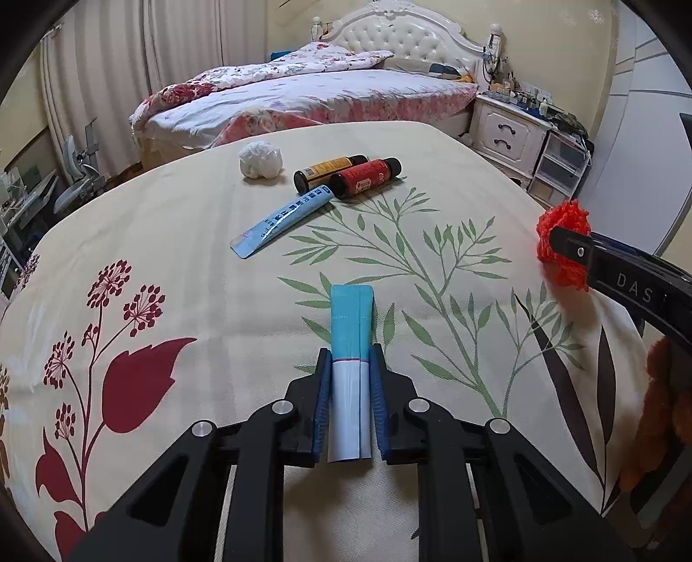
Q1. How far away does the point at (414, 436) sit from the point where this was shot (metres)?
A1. 0.068

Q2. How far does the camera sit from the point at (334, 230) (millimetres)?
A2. 190

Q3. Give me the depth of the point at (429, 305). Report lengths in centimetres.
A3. 15.0

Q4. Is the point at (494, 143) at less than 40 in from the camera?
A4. No

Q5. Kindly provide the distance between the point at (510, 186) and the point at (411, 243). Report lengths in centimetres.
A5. 17.9

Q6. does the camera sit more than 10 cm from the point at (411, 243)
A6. Yes

